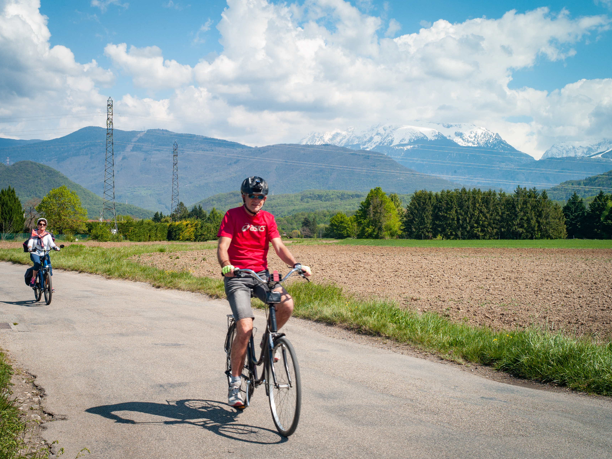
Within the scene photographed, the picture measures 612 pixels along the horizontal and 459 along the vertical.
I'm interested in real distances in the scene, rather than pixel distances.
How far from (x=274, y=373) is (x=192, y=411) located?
1002mm

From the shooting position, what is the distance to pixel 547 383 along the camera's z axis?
581cm

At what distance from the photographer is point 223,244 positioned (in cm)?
439

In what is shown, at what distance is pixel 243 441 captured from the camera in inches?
149

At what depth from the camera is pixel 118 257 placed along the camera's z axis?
2512cm

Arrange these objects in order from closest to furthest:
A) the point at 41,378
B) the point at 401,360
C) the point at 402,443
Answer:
the point at 402,443 < the point at 41,378 < the point at 401,360

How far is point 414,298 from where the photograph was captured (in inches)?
568

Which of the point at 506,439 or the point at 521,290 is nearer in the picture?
the point at 506,439

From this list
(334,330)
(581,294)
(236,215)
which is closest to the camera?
(236,215)

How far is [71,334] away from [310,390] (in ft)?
16.3

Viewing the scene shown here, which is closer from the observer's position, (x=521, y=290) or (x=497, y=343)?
(x=497, y=343)

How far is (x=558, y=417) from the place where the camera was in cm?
447

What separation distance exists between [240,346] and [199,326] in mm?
4609

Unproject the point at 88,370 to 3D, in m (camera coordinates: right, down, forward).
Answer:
(-2.85, 1.84, 5.61)

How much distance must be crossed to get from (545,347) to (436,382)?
1.89 metres

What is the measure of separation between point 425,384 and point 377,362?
42.3 inches

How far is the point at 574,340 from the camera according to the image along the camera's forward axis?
22.7ft

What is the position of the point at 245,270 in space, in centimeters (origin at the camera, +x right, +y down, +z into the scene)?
(-59, 40, 424)

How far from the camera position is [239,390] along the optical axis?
14.1 feet

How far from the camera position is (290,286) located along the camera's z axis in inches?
501

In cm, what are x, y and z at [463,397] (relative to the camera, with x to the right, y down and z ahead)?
(180, 193, 503)

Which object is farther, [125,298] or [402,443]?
[125,298]

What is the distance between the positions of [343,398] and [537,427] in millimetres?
1880
